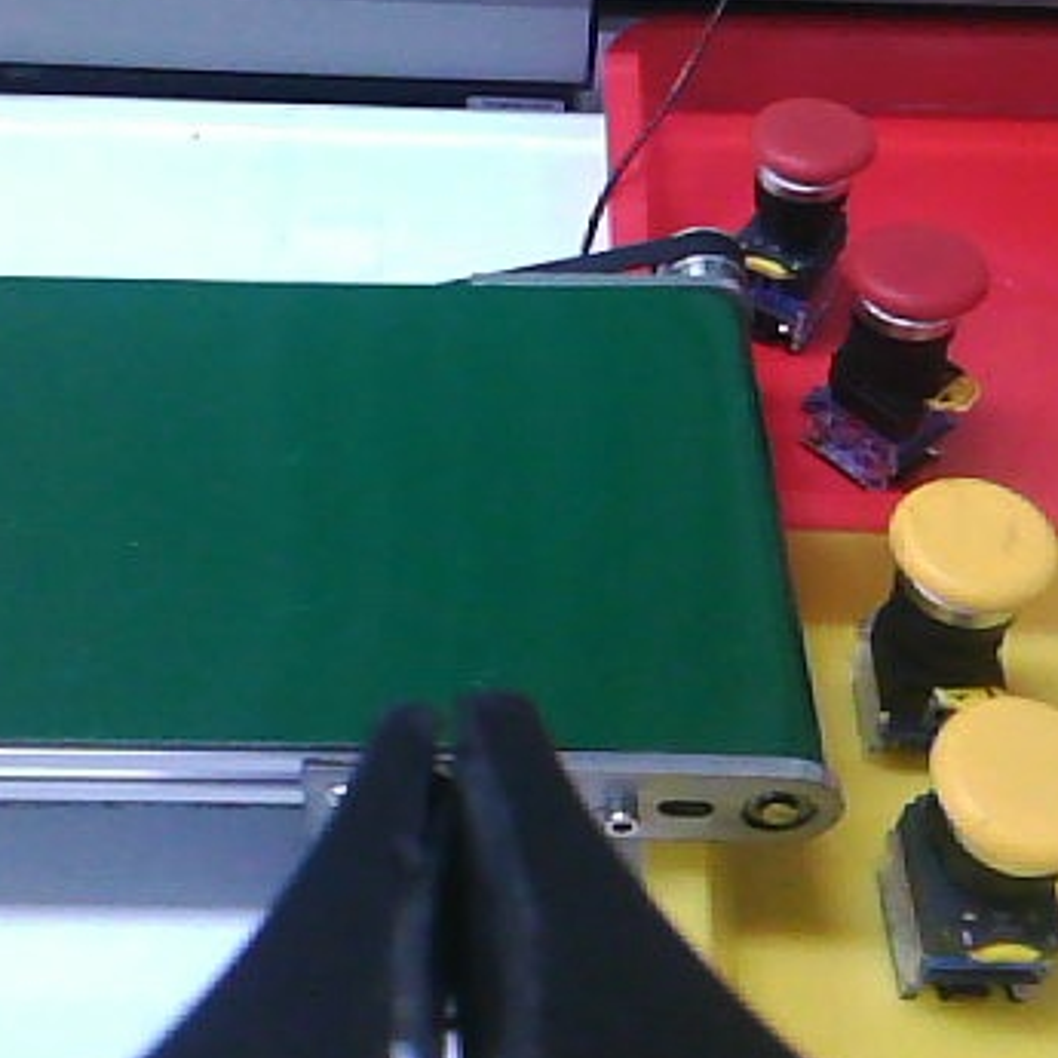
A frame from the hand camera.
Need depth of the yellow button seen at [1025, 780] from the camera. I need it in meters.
The camera is 0.303 metres from the yellow button seen at [1025, 780].
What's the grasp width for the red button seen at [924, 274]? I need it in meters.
It's about 0.038 metres across.
